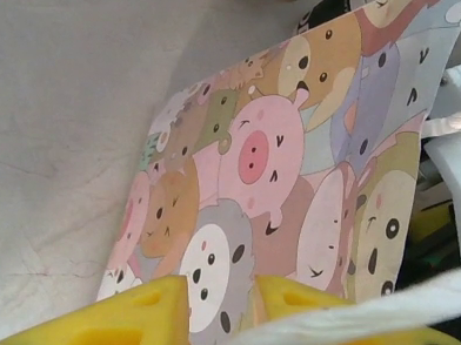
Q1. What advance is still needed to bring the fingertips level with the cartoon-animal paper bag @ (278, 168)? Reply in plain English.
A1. That'd be 9.6 centimeters.

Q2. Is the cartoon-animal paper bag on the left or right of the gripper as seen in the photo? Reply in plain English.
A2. Easy: right.

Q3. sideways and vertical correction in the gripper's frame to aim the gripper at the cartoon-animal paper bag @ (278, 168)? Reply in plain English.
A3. It's 2.4 centimeters to the right and 2.7 centimeters down.

